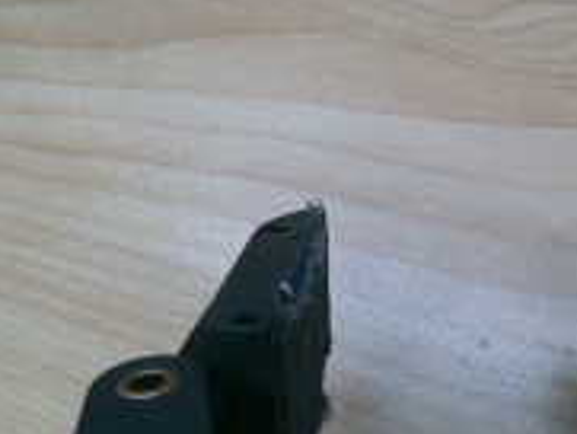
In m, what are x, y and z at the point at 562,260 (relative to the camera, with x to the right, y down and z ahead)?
(0.050, 0.008, 0.120)

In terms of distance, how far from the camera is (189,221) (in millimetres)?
141

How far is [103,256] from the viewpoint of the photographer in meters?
0.140

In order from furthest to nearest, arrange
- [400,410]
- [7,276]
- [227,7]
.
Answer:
[227,7] → [7,276] → [400,410]

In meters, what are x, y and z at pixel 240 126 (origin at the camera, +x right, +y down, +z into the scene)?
(-0.009, -0.019, 0.152)

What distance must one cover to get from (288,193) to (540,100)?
57 millimetres

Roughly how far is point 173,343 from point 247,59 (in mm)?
70

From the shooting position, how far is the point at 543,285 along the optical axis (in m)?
0.118

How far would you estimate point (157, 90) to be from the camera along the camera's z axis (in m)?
0.163

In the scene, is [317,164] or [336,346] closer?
[336,346]

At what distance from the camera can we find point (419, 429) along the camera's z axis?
109mm

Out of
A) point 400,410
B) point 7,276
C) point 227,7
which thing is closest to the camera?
point 400,410

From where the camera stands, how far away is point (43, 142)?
0.525ft

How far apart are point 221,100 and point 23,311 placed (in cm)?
5.8

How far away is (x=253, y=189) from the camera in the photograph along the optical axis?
0.142 meters

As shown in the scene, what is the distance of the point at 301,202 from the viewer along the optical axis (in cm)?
13.9

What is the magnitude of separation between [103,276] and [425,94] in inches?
2.94

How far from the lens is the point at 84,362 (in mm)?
128

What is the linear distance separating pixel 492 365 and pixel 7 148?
11.2cm

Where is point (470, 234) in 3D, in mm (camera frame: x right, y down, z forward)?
(34, 3, 127)

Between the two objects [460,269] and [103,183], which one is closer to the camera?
[460,269]

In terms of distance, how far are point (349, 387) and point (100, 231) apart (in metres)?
0.060
